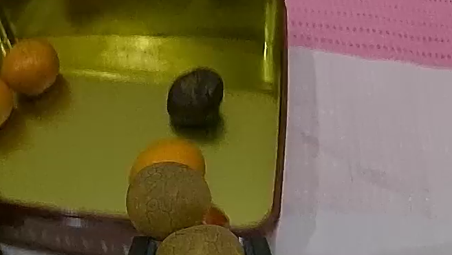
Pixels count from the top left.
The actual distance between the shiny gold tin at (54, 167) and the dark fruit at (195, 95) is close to 3.8 inches.
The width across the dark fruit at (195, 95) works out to 1.3 inches.
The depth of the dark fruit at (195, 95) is 9.7 inches.
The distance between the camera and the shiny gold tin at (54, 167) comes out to 9.8 inches.
